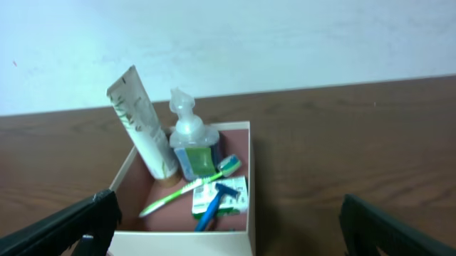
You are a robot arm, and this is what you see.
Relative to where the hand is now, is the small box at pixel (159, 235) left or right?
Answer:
left
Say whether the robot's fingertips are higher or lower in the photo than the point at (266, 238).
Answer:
Higher.
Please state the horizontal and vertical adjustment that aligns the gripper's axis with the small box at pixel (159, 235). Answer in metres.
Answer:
left by 0.07 and down by 0.13
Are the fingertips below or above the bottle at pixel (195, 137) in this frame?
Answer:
Below.
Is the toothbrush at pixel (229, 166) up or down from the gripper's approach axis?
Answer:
down
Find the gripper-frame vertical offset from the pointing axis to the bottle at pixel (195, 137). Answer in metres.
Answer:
down by 0.08
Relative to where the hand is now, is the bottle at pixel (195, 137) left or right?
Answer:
left
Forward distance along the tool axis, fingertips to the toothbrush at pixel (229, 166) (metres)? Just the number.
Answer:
0.23
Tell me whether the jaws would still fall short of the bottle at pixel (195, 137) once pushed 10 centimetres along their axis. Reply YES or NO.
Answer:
YES.
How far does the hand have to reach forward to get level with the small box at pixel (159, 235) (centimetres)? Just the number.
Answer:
10
